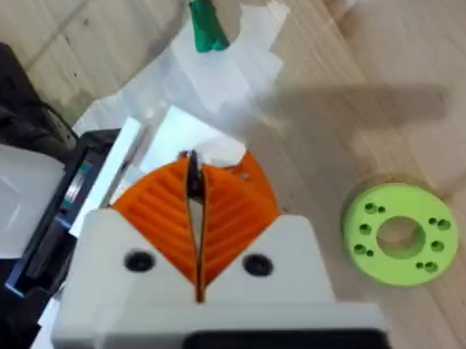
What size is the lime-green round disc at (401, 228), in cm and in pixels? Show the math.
Real size ≈ 8.9 cm
Edges: (401, 183), (401, 284)
Size in the image = 284 - 183 = 101 px
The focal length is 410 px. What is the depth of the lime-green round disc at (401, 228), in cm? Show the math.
Depth = focal length * real size / size in the image = 410 * 8.9 / 101 = 36.1 cm
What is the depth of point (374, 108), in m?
0.356
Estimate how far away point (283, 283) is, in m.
0.125
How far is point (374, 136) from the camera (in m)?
0.359
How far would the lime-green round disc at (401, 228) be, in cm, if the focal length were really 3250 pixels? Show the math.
Depth = focal length * real size / size in the image = 3250 * 8.9 / 101 = 286.4 cm
